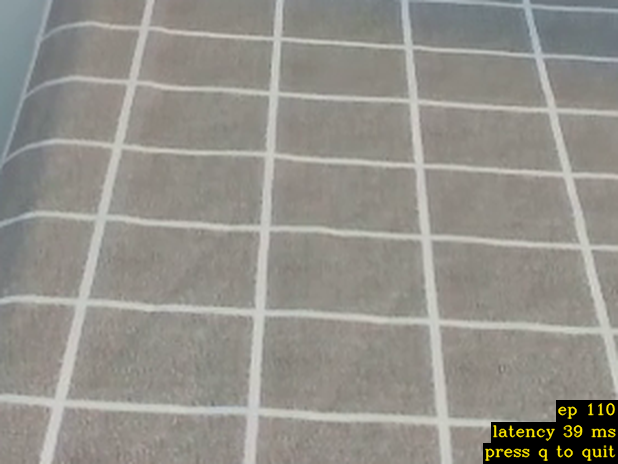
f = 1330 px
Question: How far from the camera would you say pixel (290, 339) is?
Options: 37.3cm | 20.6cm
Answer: 37.3cm

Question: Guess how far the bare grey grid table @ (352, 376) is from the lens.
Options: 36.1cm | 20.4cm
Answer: 36.1cm

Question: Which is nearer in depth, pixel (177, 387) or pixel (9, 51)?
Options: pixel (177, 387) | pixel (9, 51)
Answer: pixel (177, 387)

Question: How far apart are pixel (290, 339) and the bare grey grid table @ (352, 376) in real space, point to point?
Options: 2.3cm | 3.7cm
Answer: 2.3cm

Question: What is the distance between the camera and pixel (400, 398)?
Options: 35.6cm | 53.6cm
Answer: 35.6cm

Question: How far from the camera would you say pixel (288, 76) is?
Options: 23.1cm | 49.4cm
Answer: 49.4cm

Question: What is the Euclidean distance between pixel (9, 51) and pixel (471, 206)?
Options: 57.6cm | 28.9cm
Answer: 28.9cm

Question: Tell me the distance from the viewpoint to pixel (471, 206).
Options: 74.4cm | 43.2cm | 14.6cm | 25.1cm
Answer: 43.2cm

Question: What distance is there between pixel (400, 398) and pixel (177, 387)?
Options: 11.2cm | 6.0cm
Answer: 6.0cm

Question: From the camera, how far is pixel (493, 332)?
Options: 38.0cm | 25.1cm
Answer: 38.0cm

